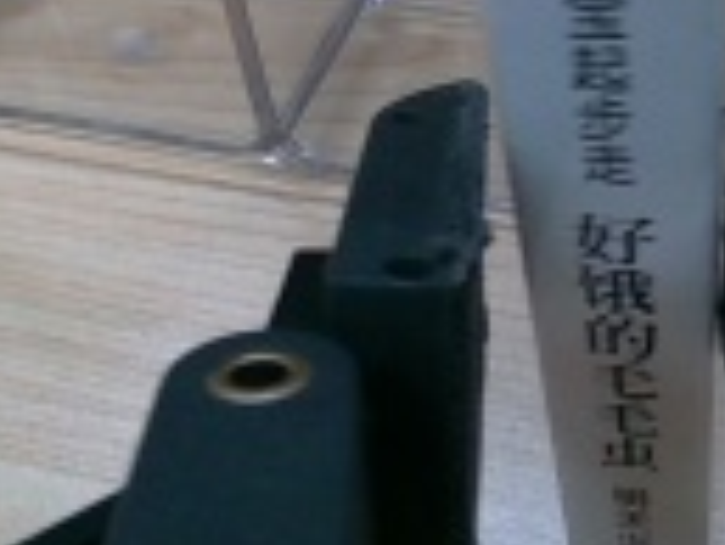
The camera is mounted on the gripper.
Need the closer of the surface at (311, 98) and the surface at (559, 542) to the camera. Reply in plain English.
The surface at (559, 542) sits closer.
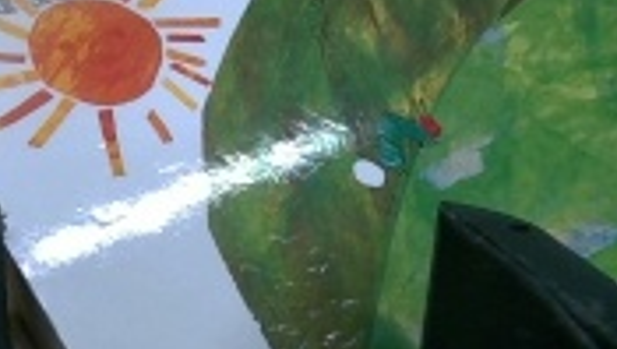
Need the closer of the surface at (389, 68) and the surface at (199, 209) to the camera. Reply in plain English.
The surface at (199, 209) sits closer.
